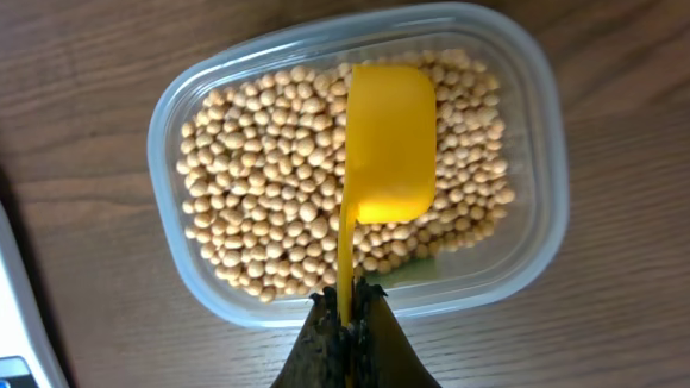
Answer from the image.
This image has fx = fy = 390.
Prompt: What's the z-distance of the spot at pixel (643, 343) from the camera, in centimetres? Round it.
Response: I'd say 22 cm.

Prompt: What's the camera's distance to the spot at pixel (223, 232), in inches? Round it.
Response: I'd estimate 7 in.

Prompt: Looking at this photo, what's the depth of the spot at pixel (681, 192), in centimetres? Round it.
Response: About 20 cm from the camera.

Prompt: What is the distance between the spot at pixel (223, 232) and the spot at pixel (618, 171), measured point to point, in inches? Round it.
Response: They're about 8 in apart.

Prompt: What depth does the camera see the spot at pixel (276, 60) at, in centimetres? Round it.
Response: Approximately 15 cm.

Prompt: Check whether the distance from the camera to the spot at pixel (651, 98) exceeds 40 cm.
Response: no

